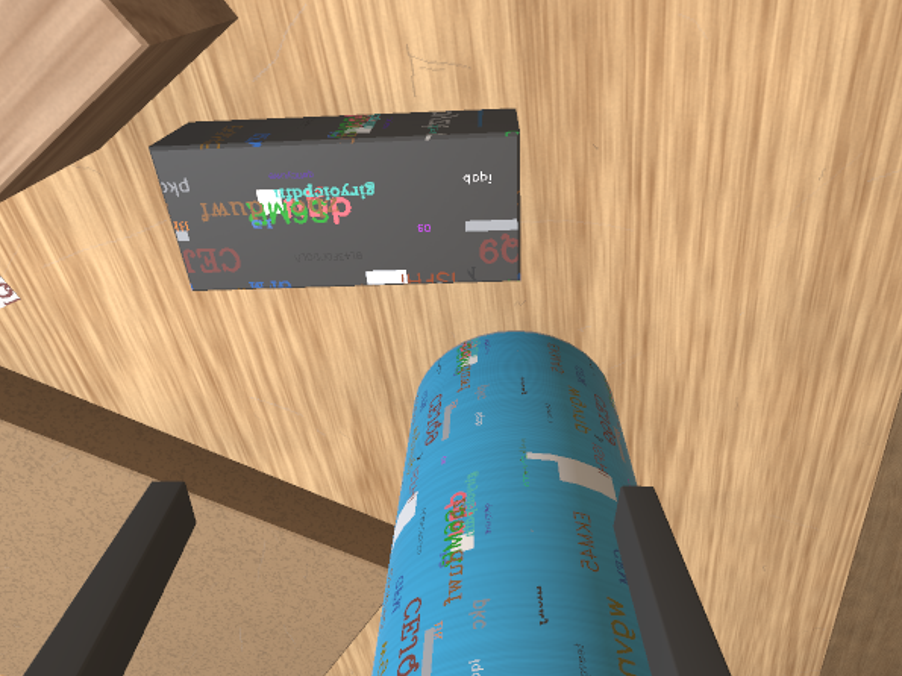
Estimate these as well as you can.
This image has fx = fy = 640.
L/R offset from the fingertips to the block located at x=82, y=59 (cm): left by 6
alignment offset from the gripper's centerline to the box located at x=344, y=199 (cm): left by 2 / up by 4
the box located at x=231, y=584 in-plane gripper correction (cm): left by 8 / down by 11
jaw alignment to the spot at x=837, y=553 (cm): right by 16 / down by 12
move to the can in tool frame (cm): right by 2 / down by 1 / forward by 1
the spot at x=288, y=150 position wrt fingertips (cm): left by 3 / up by 5 / forward by 6
